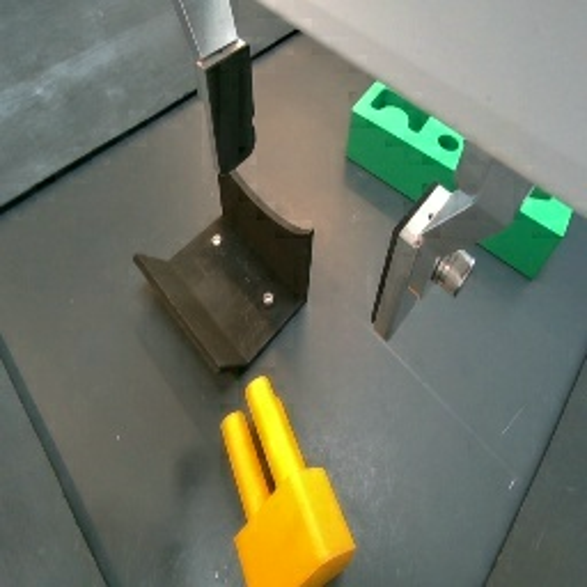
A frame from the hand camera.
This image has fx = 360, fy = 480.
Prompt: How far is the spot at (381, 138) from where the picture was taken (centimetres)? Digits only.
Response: 39.6

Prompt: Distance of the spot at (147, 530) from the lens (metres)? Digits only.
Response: 0.254

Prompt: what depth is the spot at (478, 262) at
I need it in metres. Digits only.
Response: 0.371

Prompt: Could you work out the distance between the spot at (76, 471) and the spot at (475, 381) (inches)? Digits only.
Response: 13.0

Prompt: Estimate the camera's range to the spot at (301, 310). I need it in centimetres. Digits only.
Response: 34.1

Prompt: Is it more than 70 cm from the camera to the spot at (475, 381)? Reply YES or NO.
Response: NO.

